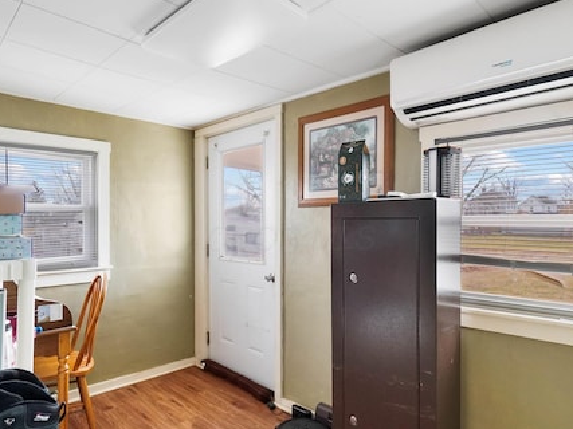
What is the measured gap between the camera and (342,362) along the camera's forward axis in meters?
2.02

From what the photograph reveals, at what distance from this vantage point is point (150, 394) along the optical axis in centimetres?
311

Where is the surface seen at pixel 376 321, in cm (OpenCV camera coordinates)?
(43, 51, 188)

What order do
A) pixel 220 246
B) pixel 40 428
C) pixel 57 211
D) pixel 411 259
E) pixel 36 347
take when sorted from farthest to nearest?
pixel 220 246
pixel 57 211
pixel 36 347
pixel 411 259
pixel 40 428

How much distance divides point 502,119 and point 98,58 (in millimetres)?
2090

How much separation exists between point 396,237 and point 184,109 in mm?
2079

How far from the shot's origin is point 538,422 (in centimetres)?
175

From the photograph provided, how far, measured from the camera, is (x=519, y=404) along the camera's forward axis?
181 centimetres

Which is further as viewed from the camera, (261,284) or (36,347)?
(261,284)

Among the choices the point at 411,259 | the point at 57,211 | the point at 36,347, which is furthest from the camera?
the point at 57,211

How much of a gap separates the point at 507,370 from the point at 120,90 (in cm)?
281

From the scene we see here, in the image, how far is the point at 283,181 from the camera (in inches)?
118

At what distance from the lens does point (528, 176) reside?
188 cm

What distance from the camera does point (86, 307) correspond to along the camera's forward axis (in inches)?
111

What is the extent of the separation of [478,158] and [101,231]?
2.74 m

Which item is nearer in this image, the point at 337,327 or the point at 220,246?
the point at 337,327

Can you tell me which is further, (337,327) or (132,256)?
(132,256)

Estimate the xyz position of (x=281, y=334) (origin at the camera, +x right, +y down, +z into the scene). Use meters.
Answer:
(-0.04, 0.90, 2.95)

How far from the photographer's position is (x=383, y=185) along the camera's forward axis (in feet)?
7.68

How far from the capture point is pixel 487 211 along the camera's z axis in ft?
6.53

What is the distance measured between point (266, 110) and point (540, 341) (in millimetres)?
2305

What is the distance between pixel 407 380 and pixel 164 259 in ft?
8.16

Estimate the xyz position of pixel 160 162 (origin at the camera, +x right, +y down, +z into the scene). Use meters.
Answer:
(-1.11, -0.45, 3.58)
